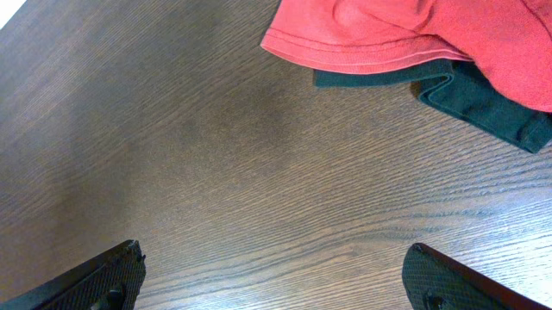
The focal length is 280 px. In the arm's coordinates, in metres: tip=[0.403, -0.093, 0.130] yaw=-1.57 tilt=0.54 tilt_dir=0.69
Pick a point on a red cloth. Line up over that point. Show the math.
Red cloth: pixel (363, 37)
Going straight down, the gripper lands at: (336, 194)
Offset right in the picture ≈ 0.020 m
Offset up in the picture ≈ 0.120 m
Picture right, in the arm's axes = (cos(yaw), sin(yaw)) = (cos(-1.57), sin(-1.57)) = (0.001, -1.000)
Picture up, in the arm's axes = (-sin(yaw), cos(yaw)) = (1.000, 0.001)
Move = offset right × picture right + offset up × picture up = 0.020 × (0.001, -1.000) + 0.120 × (1.000, 0.001) = (0.120, -0.020) m
Target = tip + move = (0.403, -0.093) + (0.120, -0.020) = (0.523, -0.113) m
Length of the move = √(0.120² + (-0.020)²) = 0.122 m
Lined up before the move (within 0.02 m)? 0.122 ≥ 0.02, so no
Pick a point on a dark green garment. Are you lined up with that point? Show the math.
Dark green garment: pixel (457, 90)
Going straight down, the gripper lands at: (336, 194)
Offset right in the picture ≈ 0.081 m
Offset up in the picture ≈ 0.077 m
Picture right, in the arm's axes = (cos(yaw), sin(yaw)) = (cos(-1.57), sin(-1.57)) = (0.001, -1.000)
Picture up, in the arm's axes = (-sin(yaw), cos(yaw)) = (1.000, 0.001)
Move = offset right × picture right + offset up × picture up = 0.081 × (0.001, -1.000) + 0.077 × (1.000, 0.001) = (0.077, -0.081) m
Target = tip + move = (0.403, -0.093) + (0.077, -0.081) = (0.480, -0.174) m
Length of the move = √(0.077² + (-0.081)²) = 0.112 m
Lined up (within 0.02 m)? 0.112 ≥ 0.02, so no
